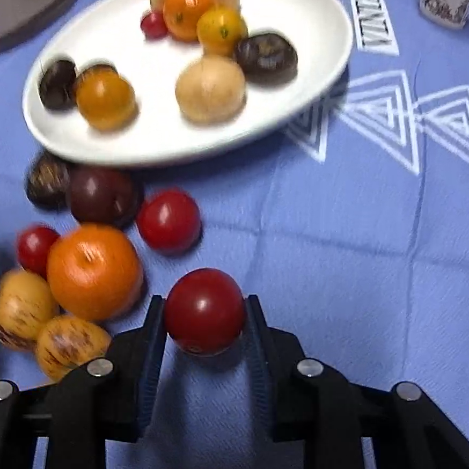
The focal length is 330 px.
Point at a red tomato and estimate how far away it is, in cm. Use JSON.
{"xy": [204, 310], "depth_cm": 10.7}
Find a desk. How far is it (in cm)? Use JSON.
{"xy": [450, 247], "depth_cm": 14.3}
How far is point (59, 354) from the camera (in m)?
0.134
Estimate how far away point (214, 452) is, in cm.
13.1
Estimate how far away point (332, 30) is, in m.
0.194
